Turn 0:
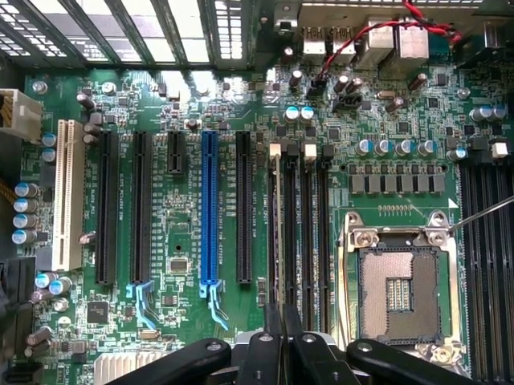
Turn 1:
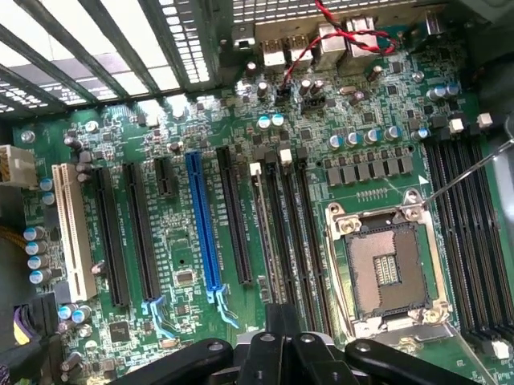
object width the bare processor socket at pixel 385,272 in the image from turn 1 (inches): 2
